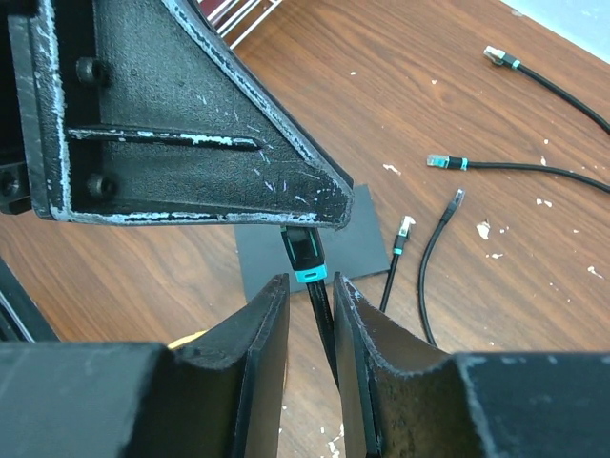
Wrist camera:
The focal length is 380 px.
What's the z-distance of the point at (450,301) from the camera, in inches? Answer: approx. 15.8 inches
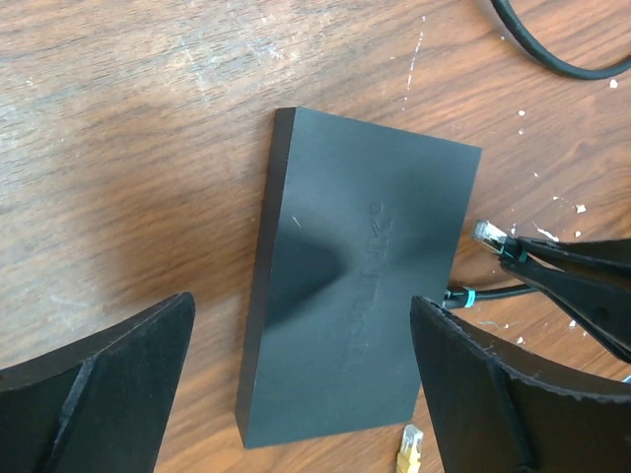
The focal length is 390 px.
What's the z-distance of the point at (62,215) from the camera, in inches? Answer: approx. 5.8 inches
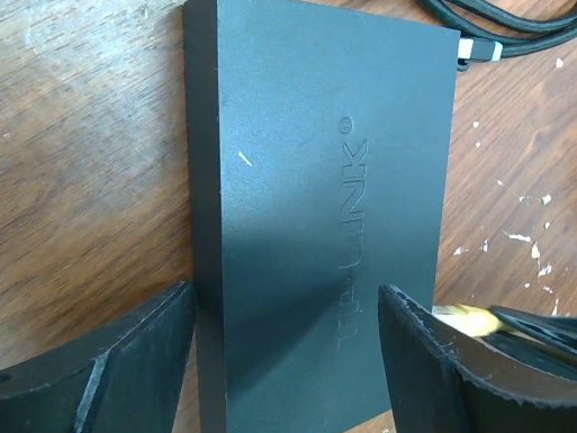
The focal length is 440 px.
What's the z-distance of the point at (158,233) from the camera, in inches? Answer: approx. 5.7 inches
